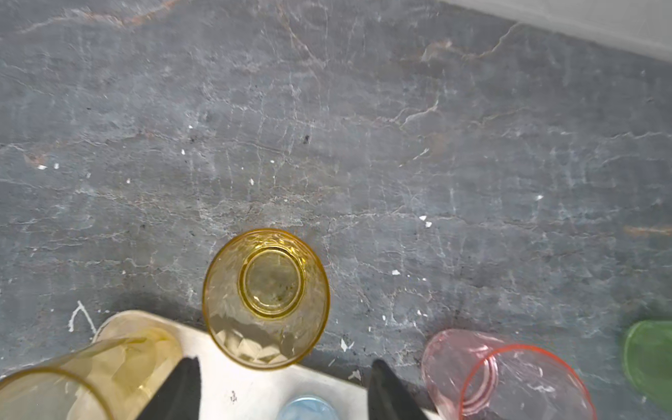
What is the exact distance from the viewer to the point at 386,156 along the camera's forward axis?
0.336 meters

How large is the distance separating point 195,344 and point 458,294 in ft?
0.780

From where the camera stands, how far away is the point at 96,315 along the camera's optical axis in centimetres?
28.8

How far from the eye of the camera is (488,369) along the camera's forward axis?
332 mm

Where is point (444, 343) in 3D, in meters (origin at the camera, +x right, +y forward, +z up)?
(0.085, 0.308, -0.101)

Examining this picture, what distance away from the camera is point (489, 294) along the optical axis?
0.339m

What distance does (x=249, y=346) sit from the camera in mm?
223

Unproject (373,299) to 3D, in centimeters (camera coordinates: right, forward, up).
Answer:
(3.0, 32.4, -7.4)

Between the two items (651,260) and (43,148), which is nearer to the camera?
(43,148)

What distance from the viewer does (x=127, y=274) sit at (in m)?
0.294

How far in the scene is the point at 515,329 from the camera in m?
0.340

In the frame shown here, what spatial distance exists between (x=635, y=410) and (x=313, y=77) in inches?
15.32

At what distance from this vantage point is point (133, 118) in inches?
11.96

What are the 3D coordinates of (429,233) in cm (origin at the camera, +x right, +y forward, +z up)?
(8.2, 33.6, -1.9)

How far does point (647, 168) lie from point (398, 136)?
23.3cm

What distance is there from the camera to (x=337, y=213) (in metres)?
0.325

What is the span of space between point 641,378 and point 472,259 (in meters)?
0.154

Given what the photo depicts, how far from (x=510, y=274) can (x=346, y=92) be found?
0.218 m

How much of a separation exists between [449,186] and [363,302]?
129 mm

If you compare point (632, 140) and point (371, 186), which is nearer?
point (371, 186)

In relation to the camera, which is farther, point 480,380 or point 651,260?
point 651,260
